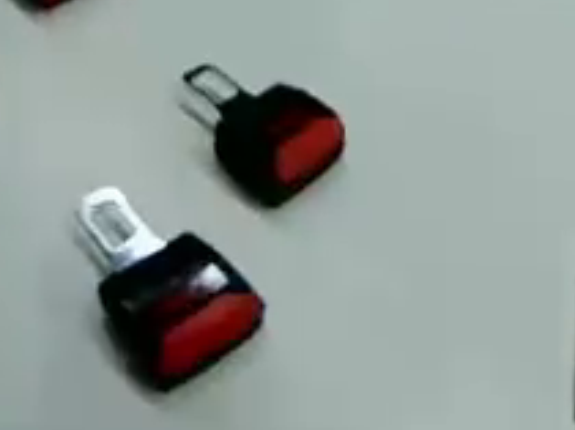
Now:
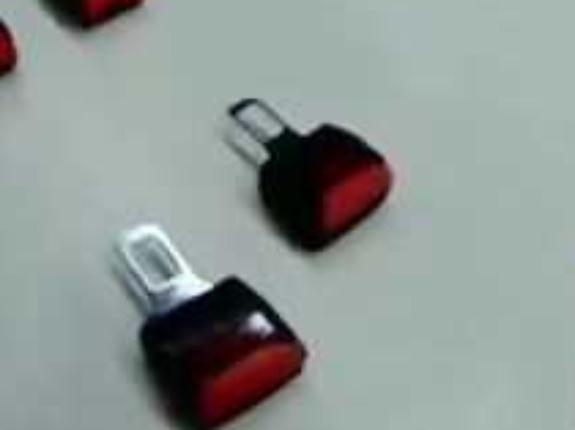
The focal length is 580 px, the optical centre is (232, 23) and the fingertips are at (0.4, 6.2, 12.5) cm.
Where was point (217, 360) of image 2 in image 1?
[175, 314]
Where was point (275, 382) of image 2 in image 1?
[235, 335]
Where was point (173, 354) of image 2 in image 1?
[132, 310]
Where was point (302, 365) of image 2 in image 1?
[261, 317]
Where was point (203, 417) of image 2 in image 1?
[164, 374]
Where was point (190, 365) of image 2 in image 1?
[148, 320]
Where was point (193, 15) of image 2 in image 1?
out of view
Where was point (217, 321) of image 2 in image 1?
[173, 276]
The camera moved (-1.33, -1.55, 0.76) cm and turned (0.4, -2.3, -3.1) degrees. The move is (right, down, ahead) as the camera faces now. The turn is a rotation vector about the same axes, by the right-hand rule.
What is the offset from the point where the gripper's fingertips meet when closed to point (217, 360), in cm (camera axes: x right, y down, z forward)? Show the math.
Same point in image 1: (175, 314)
Lens distortion: too large to triangulate
Depth ≈ 17.9 cm
Right of the camera ≈ -0.5 cm
Down from the camera ≈ 11.8 cm
From the fingertips = (right, down, depth) - fingertips = (-0.5, 11.8, 17.9) - (0.4, 6.2, 12.5) = (-0.9, 5.6, 5.4) cm
If I closed now, would that point be between the fingertips? no
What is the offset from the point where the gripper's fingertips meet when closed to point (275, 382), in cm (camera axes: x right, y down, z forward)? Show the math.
Same point in image 1: (235, 335)
Lens distortion: too large to triangulate
Depth ≈ 18.5 cm
Right of the camera ≈ 1.6 cm
Down from the camera ≈ 13.3 cm
From the fingertips = (right, down, depth) - fingertips = (1.6, 13.3, 18.5) - (0.4, 6.2, 12.5) = (1.2, 7.1, 6.0) cm
If I closed now, would that point be between the fingertips? no
